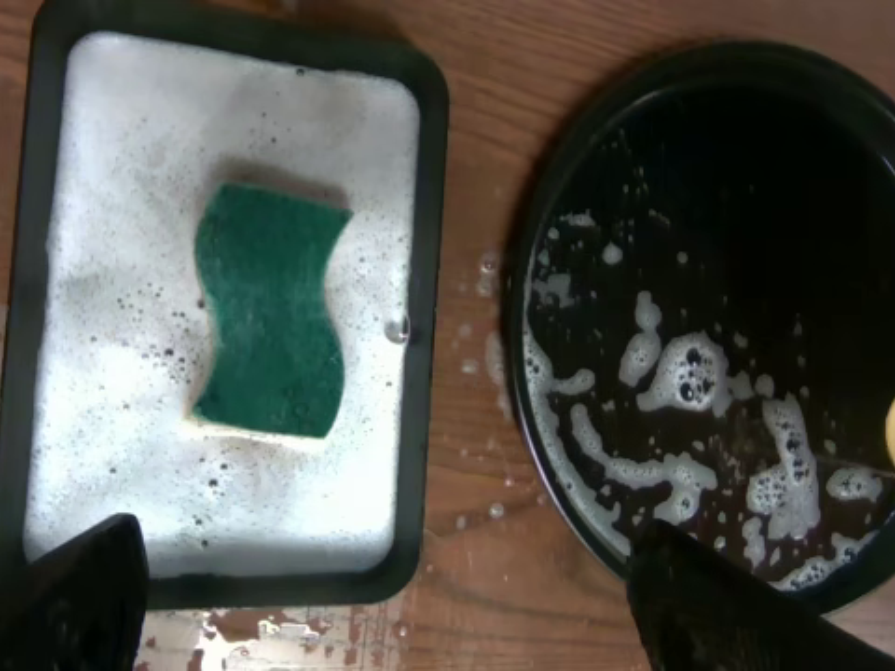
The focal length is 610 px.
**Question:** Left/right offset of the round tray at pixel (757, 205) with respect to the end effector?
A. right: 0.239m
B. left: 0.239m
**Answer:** A

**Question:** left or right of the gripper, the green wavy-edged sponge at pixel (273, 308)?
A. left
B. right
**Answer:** A

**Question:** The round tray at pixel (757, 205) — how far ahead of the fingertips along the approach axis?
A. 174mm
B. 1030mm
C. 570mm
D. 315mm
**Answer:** D

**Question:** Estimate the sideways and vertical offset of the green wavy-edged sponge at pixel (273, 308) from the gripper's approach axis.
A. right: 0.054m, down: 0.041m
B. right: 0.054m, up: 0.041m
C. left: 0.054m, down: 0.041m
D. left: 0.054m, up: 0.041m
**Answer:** C

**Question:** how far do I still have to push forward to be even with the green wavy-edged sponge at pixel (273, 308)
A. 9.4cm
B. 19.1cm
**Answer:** B

